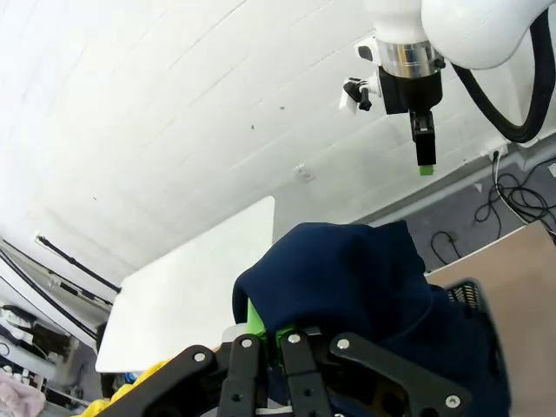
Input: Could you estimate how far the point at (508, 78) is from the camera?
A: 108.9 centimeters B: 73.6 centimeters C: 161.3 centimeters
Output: A
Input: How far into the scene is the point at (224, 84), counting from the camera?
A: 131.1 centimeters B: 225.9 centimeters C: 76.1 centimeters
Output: A
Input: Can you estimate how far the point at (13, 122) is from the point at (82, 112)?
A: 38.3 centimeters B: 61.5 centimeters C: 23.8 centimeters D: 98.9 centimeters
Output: B
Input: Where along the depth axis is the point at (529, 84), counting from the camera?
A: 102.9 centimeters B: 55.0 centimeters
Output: A
